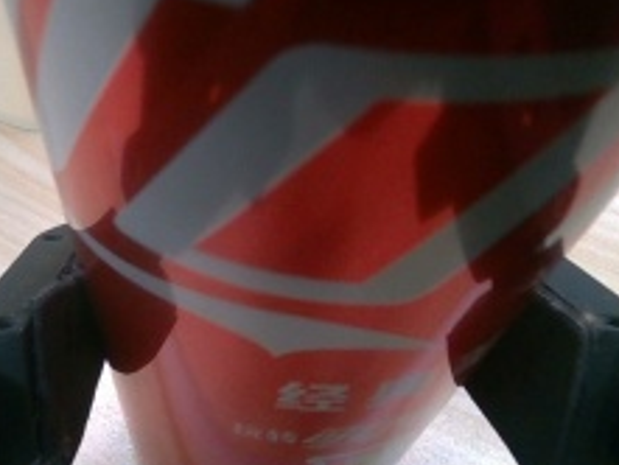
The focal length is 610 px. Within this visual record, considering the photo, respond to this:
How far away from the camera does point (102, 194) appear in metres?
0.053

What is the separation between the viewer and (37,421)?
0.223 feet

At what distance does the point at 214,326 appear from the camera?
0.198ft

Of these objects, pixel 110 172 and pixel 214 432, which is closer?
pixel 110 172

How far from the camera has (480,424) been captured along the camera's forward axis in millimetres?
151

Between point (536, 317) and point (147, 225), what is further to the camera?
point (536, 317)

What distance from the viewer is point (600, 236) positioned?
0.191 meters

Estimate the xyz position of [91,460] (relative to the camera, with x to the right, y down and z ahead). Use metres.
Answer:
(-0.049, 0.051, 0.131)

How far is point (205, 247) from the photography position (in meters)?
0.052

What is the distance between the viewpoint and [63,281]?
74 millimetres

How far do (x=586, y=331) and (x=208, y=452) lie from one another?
0.157 feet

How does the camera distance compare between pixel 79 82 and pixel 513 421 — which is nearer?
pixel 79 82

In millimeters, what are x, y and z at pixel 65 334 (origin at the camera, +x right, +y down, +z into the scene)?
(-31, 13, 74)

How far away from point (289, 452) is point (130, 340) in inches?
0.95

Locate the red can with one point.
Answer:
(357, 200)

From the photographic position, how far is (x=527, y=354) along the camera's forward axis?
0.274 ft

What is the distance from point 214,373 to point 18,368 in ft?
0.072
